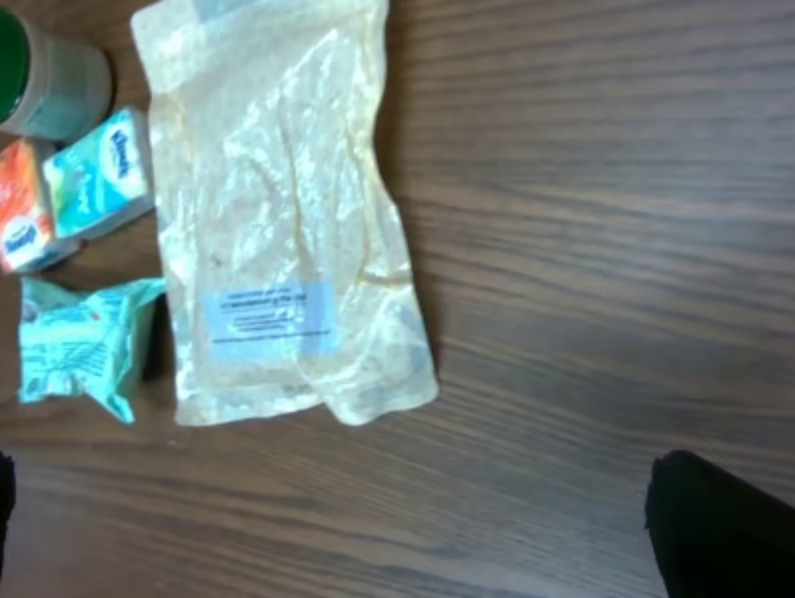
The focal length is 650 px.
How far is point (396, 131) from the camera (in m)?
0.306
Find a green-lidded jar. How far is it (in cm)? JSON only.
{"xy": [12, 79], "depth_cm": 33.4}
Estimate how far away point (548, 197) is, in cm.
27.2
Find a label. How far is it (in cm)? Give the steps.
Pixel: (270, 323)
Opposite edges: (268, 289), (274, 357)
Span in the image = √((274 − 268)² + (357 − 289)²) = 68 px
Physical span ≈ 3.1 cm
Depth = focal length × physical span / span in the image = 650 × 3.1 / 68 = 29.6 cm
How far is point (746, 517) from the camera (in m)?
0.073
